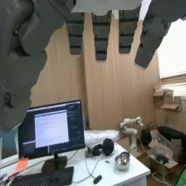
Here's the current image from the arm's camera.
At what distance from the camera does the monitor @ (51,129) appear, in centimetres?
97.2 centimetres
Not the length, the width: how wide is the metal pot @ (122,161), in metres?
0.096 metres
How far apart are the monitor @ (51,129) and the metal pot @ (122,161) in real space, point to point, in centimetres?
60.3 centimetres
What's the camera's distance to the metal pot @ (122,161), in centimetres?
82.2 centimetres
